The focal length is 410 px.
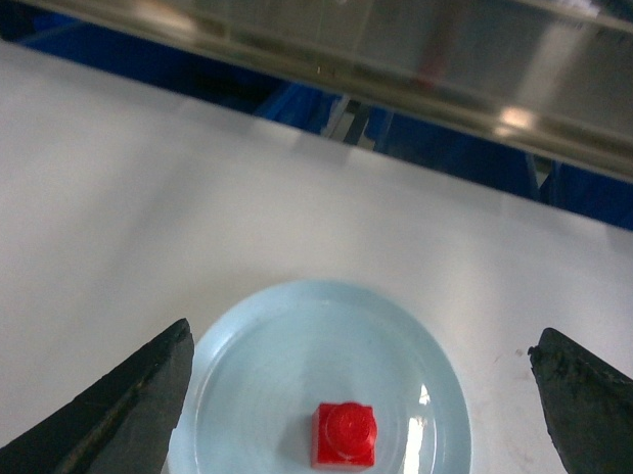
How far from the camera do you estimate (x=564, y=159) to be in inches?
12.98

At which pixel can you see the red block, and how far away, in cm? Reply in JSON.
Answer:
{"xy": [345, 433], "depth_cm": 20.0}

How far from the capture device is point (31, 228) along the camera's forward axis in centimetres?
31.9

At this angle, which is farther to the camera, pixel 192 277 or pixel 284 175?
pixel 284 175

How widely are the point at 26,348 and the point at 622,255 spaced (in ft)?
1.632

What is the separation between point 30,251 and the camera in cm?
30.7

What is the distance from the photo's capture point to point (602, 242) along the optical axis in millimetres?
391

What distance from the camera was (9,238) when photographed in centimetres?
31.1

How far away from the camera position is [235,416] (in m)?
0.250

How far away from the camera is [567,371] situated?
85 mm

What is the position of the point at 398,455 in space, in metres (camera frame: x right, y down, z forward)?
(0.050, 0.135, 0.248)

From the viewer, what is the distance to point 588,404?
0.260 ft

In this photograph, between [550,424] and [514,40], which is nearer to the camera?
[550,424]

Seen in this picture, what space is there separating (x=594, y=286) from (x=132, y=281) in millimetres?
386

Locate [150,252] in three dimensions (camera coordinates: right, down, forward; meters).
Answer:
(-0.126, 0.012, 0.317)

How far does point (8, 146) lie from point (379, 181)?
0.331 metres

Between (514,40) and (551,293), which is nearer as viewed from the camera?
(514,40)

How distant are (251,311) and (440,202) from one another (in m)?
0.214
